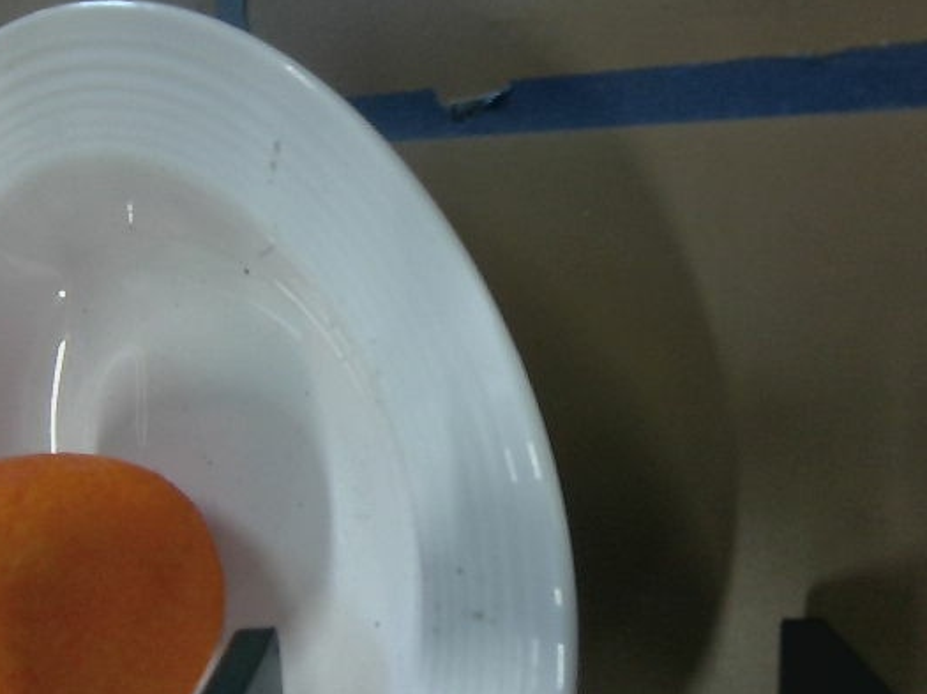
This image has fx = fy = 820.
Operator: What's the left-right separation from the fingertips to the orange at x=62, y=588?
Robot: Left: 3.6 inches
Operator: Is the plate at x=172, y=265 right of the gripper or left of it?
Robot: Left
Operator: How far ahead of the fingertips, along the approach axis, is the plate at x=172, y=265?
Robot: Around 1.2 inches
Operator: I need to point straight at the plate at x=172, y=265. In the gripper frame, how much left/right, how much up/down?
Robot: Left: 3.0 inches, then up: 2.9 inches
